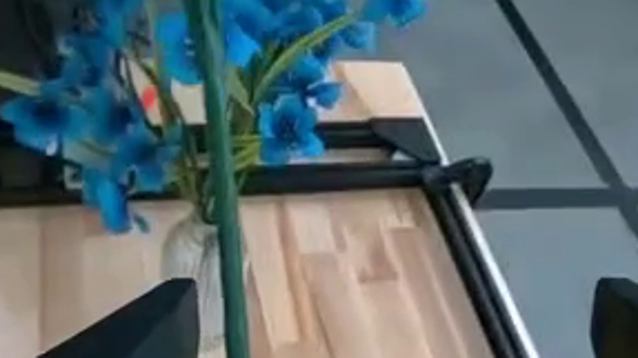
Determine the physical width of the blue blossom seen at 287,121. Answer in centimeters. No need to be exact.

3 centimeters.

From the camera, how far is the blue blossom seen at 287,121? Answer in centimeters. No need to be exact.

32 centimeters.

